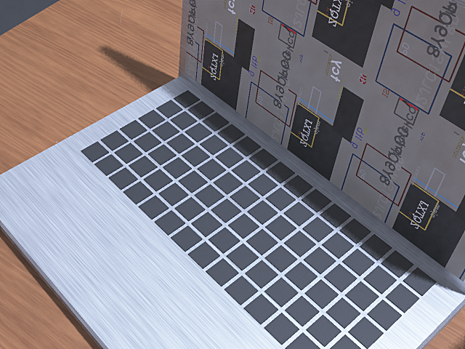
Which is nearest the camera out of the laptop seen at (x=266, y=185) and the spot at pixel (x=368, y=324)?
The spot at pixel (x=368, y=324).
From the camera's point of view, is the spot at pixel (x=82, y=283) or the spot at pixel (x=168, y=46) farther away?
The spot at pixel (x=168, y=46).
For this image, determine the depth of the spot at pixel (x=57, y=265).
0.440 metres.
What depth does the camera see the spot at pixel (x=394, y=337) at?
0.408 metres.
